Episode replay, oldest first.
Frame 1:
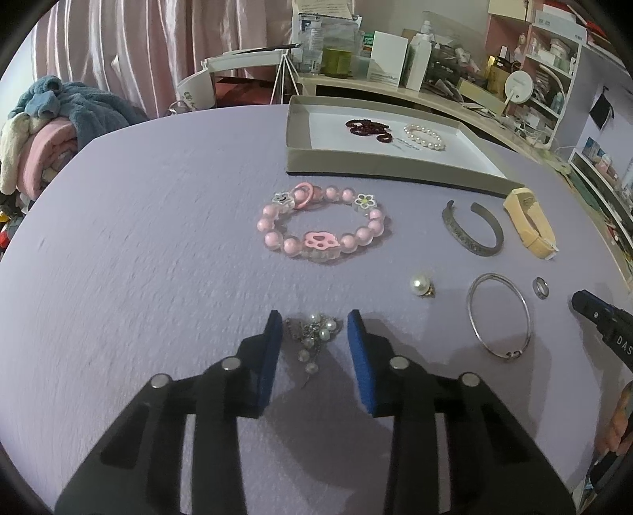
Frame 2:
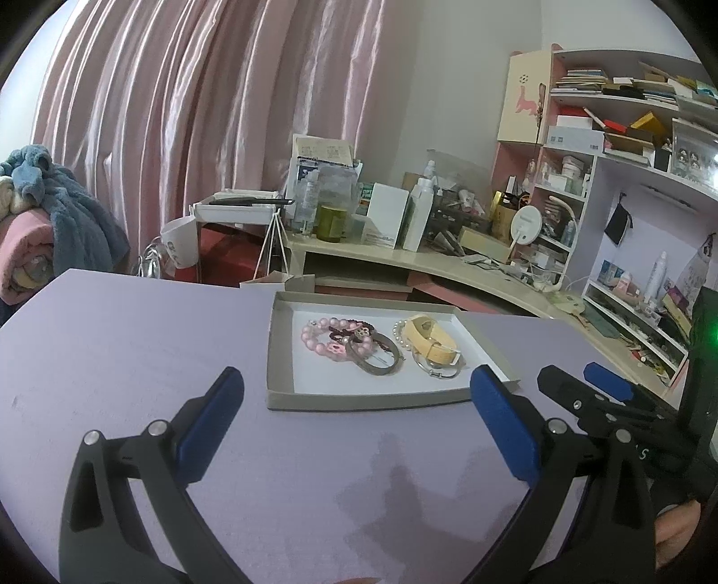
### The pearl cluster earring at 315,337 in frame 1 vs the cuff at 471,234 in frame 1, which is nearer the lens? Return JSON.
{"value": "pearl cluster earring"}

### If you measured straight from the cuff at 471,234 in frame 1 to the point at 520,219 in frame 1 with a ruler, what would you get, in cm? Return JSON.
{"value_cm": 7.9}

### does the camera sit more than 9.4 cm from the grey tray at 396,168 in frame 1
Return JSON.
{"value": true}

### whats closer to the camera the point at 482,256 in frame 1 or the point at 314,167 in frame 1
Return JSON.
{"value": "point at 482,256 in frame 1"}

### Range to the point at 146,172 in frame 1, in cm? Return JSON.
{"value_cm": 21.6}

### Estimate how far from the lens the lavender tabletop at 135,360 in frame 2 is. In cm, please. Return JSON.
{"value_cm": 22.3}

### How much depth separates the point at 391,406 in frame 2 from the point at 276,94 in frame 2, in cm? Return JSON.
{"value_cm": 54.8}

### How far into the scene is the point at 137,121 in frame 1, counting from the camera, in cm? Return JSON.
{"value_cm": 72.8}

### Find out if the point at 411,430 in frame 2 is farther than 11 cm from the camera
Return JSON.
{"value": true}

